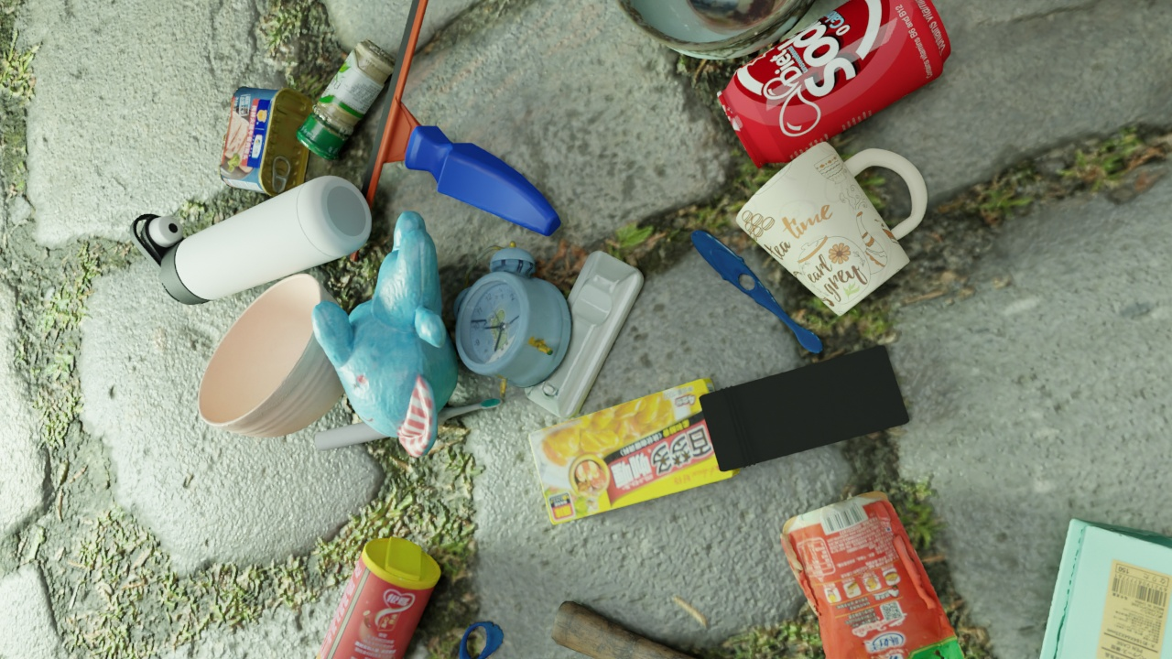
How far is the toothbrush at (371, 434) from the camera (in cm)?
72.6
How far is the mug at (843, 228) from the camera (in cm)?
57.8
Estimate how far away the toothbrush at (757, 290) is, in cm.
62.0
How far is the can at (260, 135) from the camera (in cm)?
78.3
